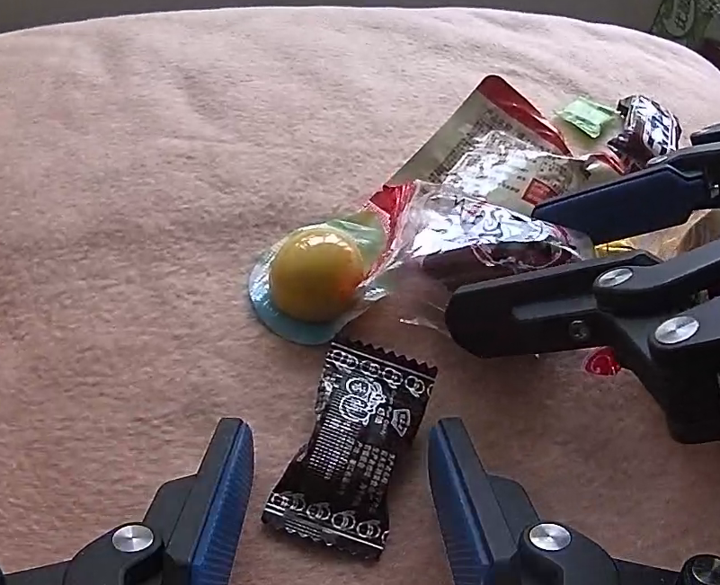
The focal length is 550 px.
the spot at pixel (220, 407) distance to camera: 13 cm
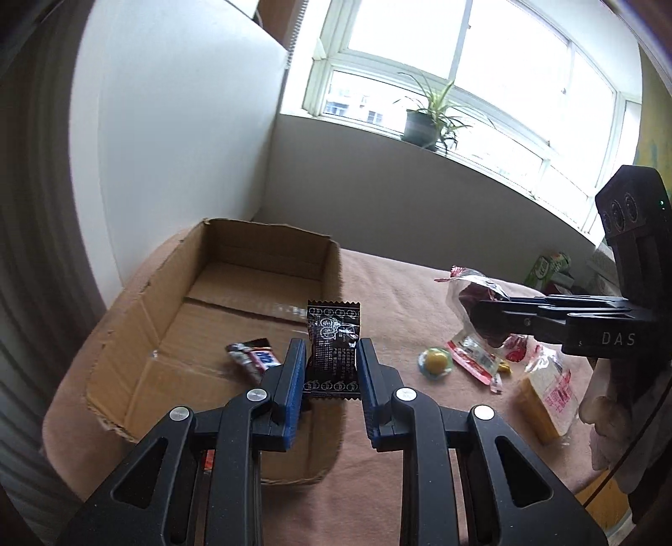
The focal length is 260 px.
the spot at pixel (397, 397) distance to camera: 7 cm
